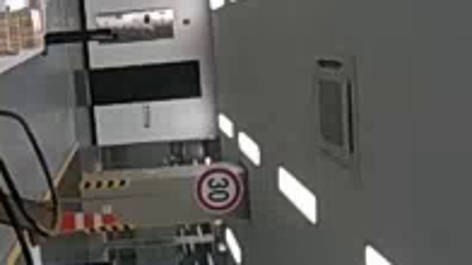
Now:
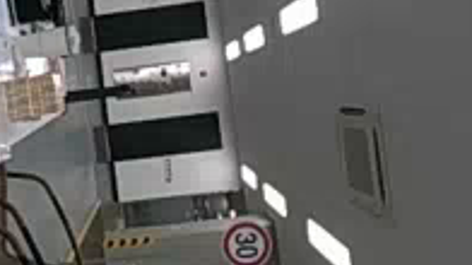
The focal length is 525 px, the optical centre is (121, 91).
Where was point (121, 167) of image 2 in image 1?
[101, 111]
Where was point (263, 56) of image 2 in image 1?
[247, 6]
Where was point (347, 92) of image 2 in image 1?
[325, 44]
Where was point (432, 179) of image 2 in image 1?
[399, 132]
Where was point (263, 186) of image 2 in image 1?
[239, 135]
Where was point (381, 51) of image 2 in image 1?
[362, 5]
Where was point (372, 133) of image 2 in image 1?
[346, 85]
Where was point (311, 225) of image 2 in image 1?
[282, 173]
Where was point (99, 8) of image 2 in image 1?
out of view
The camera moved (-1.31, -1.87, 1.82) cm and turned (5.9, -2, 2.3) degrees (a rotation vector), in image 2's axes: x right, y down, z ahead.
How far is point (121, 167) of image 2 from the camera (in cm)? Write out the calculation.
In image 1: (101, 111)
Lens distortion: small
Corrected for the turn = (101, 111) rotated by (-5.9, 2, -2.3) degrees = (121, 166)
Parallax in y = 166 − 167 = -1 px, too small to triangulate
Estimated depth ≈ 971.3 cm
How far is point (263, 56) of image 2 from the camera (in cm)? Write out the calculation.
In image 1: (247, 6)
Lens distortion: small
Corrected for the turn = (247, 6) rotated by (-5.9, 2, -2.3) degrees = (263, 55)
Parallax in y = 55 − 56 = -1 px, too small to triangulate
Estimated depth ≈ 720.8 cm
